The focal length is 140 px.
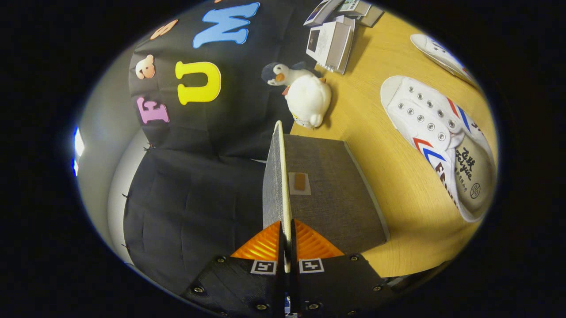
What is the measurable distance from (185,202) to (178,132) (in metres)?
0.63

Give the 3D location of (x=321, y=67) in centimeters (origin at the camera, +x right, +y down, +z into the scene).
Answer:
(13.2, -42.4, 42.4)

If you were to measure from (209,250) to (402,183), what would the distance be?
103.8cm

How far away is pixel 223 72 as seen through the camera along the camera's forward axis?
0.57 metres

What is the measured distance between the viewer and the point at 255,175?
1.06 metres

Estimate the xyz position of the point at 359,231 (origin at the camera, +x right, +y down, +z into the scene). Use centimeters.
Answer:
(10.1, 10.8, 16.5)

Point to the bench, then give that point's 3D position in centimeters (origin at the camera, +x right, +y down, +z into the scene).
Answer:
(375, 88), at (18.1, -17.8, 21.7)

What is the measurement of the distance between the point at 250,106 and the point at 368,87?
2.292 ft

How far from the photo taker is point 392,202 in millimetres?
189

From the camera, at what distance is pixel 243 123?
88.1 cm

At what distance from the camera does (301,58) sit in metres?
0.53

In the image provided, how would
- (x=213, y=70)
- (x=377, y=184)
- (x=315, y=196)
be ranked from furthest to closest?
(x=213, y=70) → (x=377, y=184) → (x=315, y=196)

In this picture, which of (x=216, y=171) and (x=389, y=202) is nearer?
(x=389, y=202)

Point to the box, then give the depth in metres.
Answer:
(336, 198), 0.196 metres

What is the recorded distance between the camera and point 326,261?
0.215 ft

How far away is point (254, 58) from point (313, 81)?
0.46 metres

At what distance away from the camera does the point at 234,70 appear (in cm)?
56.5

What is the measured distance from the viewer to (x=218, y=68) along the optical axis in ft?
1.76

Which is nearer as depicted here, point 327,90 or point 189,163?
point 327,90
